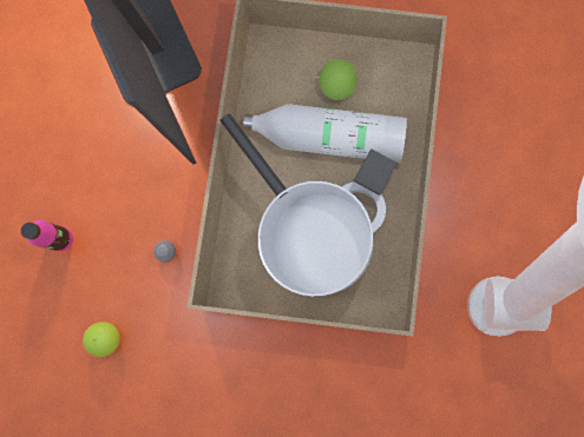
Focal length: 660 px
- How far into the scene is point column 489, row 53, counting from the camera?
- Around 1.33 meters.
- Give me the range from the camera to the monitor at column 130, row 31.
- About 1.22 meters from the camera.
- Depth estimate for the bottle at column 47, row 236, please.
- About 1.25 meters.
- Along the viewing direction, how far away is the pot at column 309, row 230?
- I'd estimate 1.26 meters.
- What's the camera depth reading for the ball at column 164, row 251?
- I'd estimate 1.29 meters.
